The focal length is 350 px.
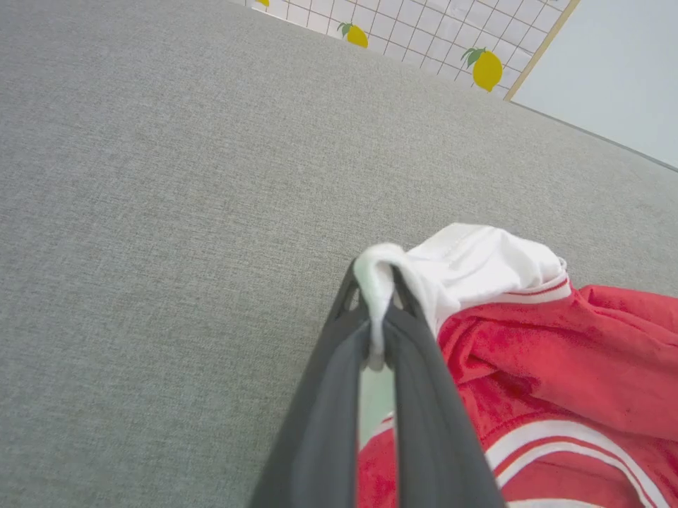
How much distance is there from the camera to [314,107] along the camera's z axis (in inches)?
10.78

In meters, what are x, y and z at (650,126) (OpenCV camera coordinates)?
(1.057, -0.434, 1.049)

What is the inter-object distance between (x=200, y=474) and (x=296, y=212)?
14.0 cm

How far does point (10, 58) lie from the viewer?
0.766 feet

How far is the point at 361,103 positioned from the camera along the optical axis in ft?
0.969

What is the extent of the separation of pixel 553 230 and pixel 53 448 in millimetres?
333

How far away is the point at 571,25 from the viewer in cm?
84.8

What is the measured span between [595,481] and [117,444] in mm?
236

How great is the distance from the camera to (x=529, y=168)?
311mm

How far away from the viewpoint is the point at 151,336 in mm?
165

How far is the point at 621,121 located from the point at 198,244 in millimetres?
1410

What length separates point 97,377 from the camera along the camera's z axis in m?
0.153

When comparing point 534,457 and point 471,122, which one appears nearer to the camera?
point 534,457

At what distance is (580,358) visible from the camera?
189 millimetres

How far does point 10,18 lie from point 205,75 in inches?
6.33

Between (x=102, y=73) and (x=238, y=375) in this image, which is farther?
(x=102, y=73)

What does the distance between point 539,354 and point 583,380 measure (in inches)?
1.28

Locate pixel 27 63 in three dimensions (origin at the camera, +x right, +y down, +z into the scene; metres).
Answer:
(-0.213, -0.130, 0.233)

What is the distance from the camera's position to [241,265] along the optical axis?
0.624ft

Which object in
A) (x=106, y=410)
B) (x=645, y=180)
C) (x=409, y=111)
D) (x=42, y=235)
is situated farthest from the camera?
(x=645, y=180)

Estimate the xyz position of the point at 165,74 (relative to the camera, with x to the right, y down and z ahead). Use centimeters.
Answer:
(-12.8, -13.3, 25.5)

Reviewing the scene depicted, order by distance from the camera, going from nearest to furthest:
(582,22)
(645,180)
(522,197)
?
1. (522,197)
2. (645,180)
3. (582,22)
